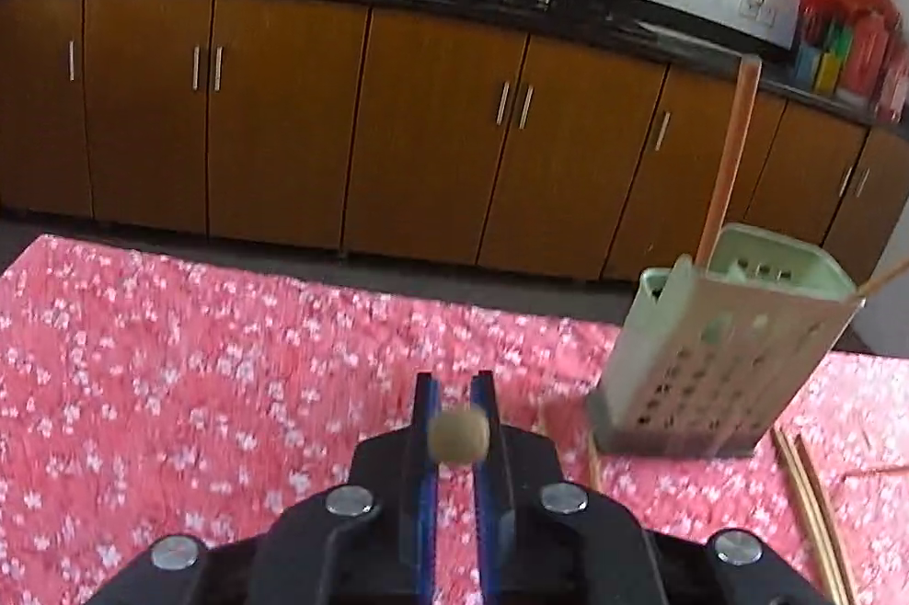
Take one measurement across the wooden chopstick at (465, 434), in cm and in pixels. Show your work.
Actual size ≈ 1.0 cm
Opposite edges: (428, 434), (489, 434)
Apparent size = 489 − 428 = 61 px
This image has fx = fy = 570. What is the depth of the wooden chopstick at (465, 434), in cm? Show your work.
Distance = focal length × actual size ÷ apparent size = 570 × 1.0 ÷ 61 = 9.3 cm
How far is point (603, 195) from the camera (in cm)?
152.2
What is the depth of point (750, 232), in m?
0.320
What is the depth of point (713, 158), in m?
1.479
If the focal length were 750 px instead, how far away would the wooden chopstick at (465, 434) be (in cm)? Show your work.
Distance = focal length × actual size ÷ apparent size = 750 × 1.0 ÷ 61 = 12.3 cm
